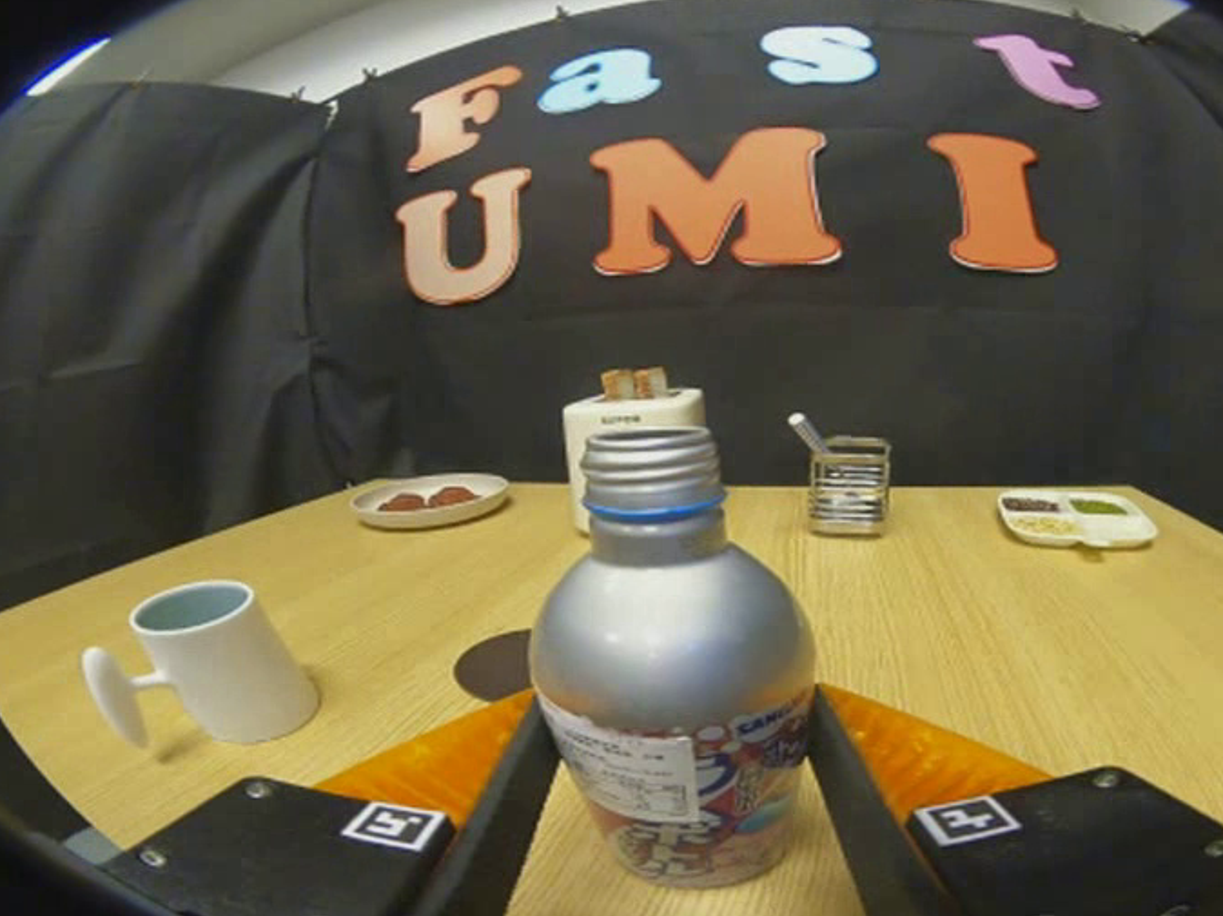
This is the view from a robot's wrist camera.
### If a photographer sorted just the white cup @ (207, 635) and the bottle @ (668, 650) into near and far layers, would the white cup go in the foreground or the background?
the background

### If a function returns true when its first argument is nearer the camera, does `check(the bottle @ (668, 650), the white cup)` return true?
yes

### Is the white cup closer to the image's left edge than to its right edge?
yes

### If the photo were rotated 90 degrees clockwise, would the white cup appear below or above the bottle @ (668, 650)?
above

